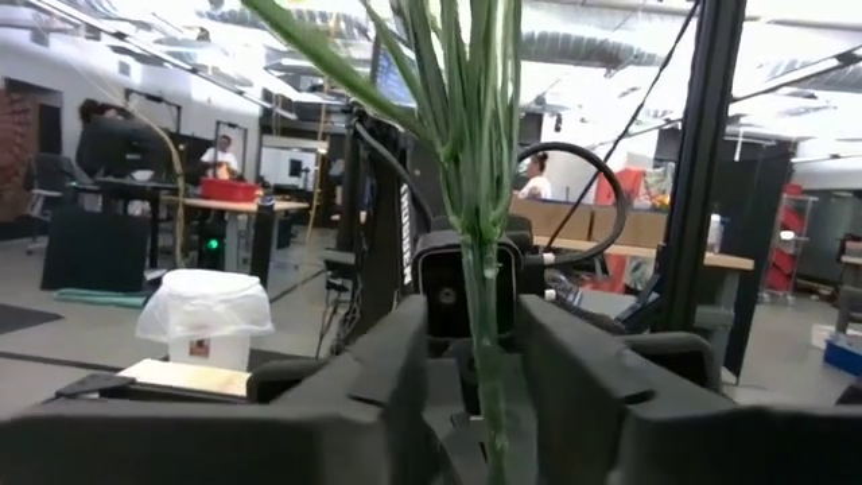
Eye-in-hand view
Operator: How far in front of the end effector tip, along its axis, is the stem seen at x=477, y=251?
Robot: 13 millimetres.
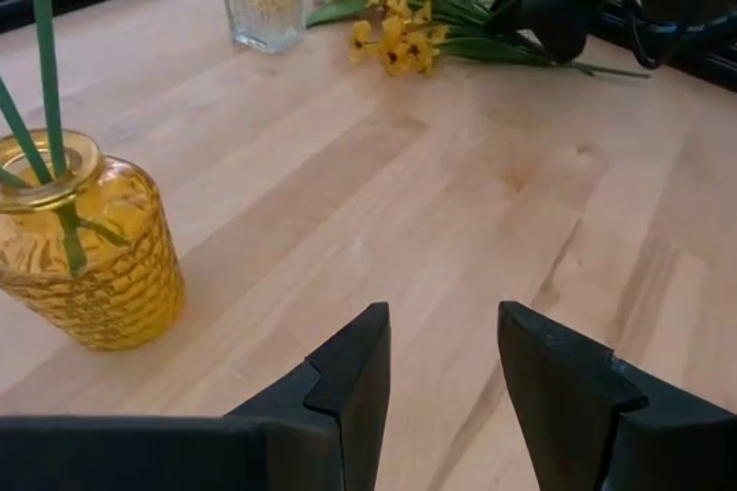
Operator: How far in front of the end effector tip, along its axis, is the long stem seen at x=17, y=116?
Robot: 72 millimetres.
